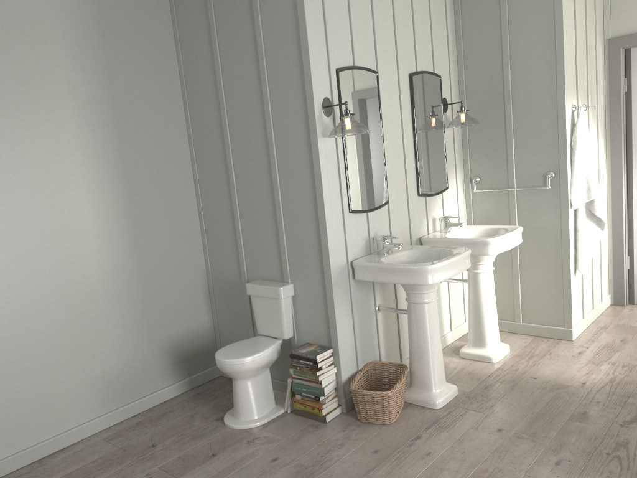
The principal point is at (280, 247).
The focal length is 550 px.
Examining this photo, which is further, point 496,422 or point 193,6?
point 193,6

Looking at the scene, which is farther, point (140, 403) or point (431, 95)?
point (431, 95)

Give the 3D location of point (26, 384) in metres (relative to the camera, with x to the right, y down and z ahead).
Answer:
(-1.44, 0.78, 3.12)

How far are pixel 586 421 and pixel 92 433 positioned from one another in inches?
112

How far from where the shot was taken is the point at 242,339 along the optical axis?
388cm

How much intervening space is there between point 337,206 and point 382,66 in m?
1.01

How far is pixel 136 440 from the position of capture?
10.7 ft

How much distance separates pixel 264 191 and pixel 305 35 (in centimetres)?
96

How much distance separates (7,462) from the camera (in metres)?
3.04

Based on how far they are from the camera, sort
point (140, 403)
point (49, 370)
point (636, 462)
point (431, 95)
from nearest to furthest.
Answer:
point (636, 462)
point (49, 370)
point (140, 403)
point (431, 95)

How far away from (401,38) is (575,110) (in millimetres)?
1411

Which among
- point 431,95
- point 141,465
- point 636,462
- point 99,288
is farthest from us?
point 431,95

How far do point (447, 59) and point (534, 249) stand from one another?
1.56m

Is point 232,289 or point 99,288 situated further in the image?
point 232,289

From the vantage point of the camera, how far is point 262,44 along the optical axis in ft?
10.5

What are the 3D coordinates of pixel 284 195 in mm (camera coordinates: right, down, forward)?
(28, -315, 3339)

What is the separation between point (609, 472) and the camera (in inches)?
97.2

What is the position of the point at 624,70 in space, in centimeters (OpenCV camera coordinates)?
(276, -142, 440)

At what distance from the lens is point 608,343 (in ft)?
12.9

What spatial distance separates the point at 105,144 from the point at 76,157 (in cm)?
21

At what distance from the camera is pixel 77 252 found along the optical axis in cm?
331

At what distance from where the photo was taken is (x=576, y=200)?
12.7 ft

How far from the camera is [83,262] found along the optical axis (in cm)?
334
